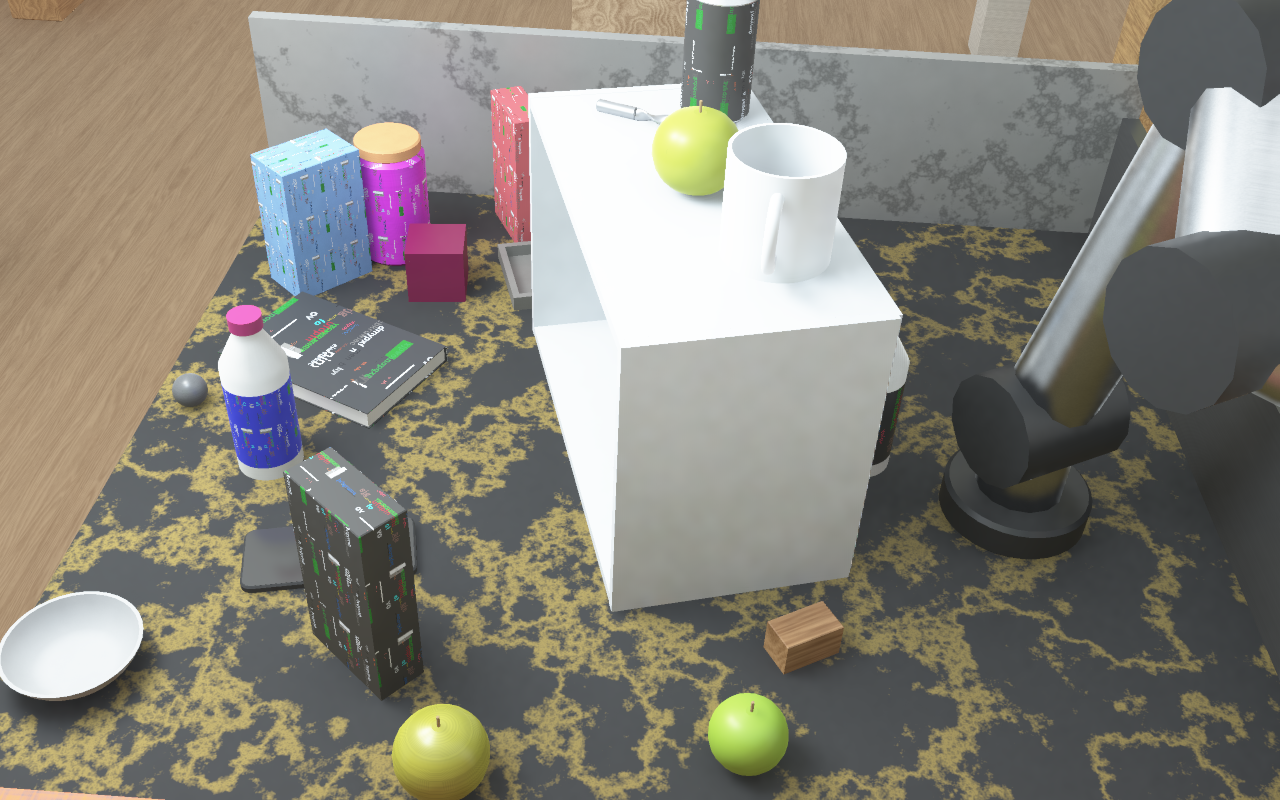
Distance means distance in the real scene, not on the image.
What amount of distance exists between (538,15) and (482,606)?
3.32 m

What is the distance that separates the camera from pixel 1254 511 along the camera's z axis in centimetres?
112.1

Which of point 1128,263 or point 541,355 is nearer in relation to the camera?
point 1128,263

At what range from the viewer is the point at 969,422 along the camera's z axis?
113.5 centimetres

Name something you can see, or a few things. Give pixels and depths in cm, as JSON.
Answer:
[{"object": "ball", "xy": [190, 390], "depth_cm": 125.5}]

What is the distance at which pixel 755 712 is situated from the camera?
0.94 meters

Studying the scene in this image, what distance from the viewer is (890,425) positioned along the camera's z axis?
1202mm

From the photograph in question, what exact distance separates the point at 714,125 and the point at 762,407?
0.798 ft

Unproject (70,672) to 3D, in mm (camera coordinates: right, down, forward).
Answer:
(-454, 217, 1009)

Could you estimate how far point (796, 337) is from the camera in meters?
0.94

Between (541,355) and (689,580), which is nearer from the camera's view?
(689,580)

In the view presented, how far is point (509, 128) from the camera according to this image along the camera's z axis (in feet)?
4.77

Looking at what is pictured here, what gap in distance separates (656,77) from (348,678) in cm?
83.9

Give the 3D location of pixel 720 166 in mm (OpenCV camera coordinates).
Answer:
(66, -193, 1046)

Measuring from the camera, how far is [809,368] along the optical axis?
96.4cm

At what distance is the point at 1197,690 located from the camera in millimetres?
1044

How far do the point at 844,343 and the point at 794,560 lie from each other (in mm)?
232
